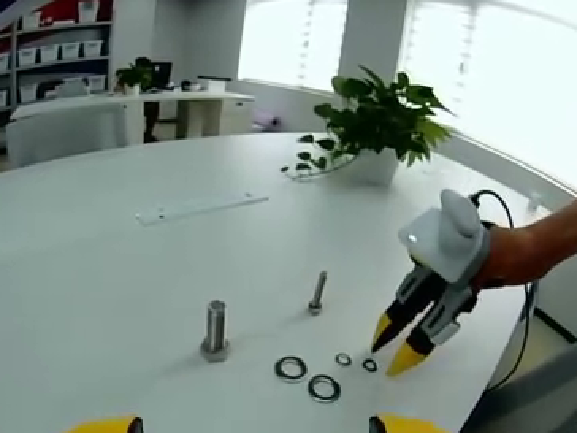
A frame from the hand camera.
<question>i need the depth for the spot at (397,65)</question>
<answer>280 cm</answer>
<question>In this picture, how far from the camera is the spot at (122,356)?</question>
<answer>31 cm</answer>
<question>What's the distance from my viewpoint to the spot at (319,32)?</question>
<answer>337 cm</answer>
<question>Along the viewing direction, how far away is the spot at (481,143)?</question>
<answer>242 cm</answer>
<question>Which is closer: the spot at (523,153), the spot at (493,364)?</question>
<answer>the spot at (493,364)</answer>
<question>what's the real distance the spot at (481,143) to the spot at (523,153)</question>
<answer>38 cm</answer>
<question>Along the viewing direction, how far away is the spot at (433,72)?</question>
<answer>260 cm</answer>
